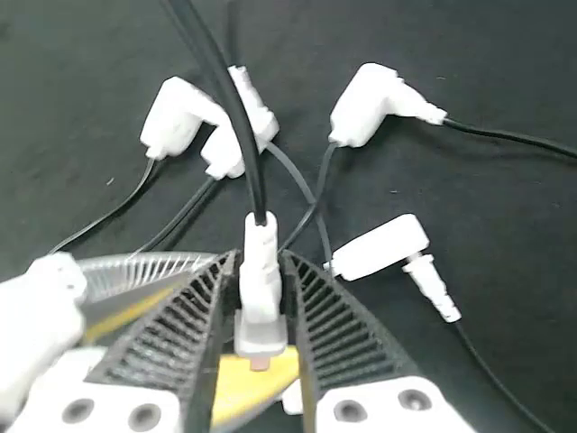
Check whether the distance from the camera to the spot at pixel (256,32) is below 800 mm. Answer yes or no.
yes
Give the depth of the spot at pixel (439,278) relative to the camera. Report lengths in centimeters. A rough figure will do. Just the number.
24
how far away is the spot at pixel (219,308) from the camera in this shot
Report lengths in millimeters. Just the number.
109
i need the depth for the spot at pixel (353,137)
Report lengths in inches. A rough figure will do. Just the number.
11
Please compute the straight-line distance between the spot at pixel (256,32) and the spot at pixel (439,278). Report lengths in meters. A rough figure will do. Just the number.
0.24
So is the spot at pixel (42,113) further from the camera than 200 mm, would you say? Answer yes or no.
yes
